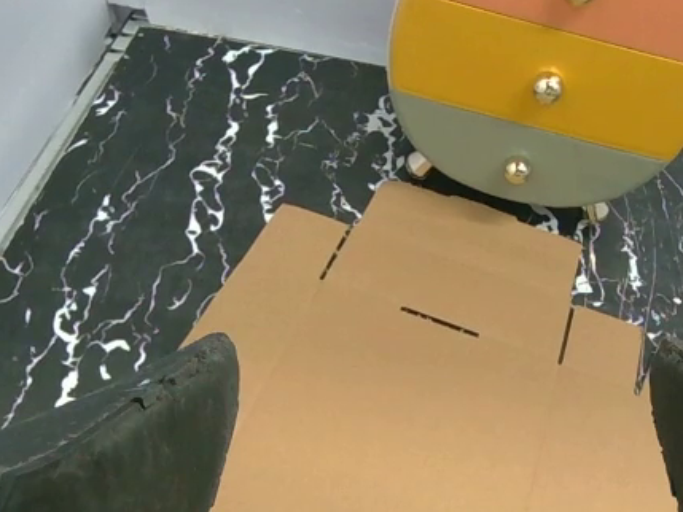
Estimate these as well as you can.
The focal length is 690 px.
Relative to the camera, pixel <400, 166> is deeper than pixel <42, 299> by 0.11 m.
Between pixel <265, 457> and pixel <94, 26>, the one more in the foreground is pixel <265, 457>.
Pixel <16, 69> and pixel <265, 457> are 0.36 m apart.
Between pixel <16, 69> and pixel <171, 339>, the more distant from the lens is pixel <16, 69>.
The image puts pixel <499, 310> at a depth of 0.50 m.
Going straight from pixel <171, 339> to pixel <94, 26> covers 0.36 m.
